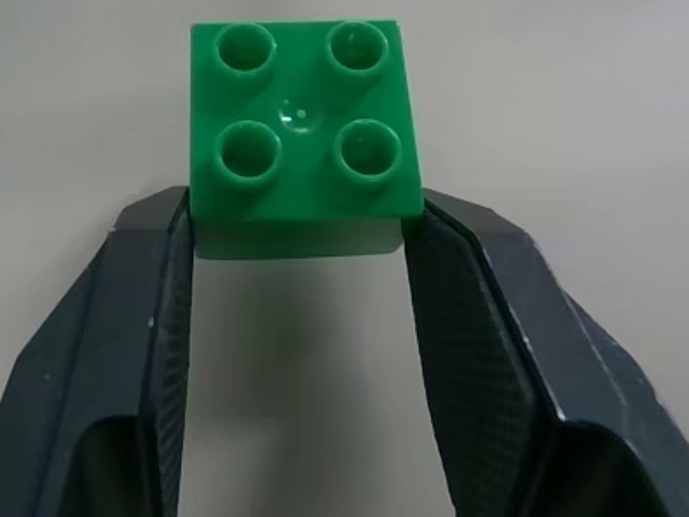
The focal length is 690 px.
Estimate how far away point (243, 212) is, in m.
0.09
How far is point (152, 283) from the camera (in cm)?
7.2
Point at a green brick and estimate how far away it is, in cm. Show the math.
Location: (304, 152)
Edges: (304, 23), (307, 255)
Apparent size = √((307 - 304)² + (255 - 23)²) = 232 px
Real size ≈ 3.4 cm
Distance from the camera = focal length × real size / apparent size = 690 × 3.4 / 232 = 10.1 cm
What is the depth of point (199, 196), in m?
0.09
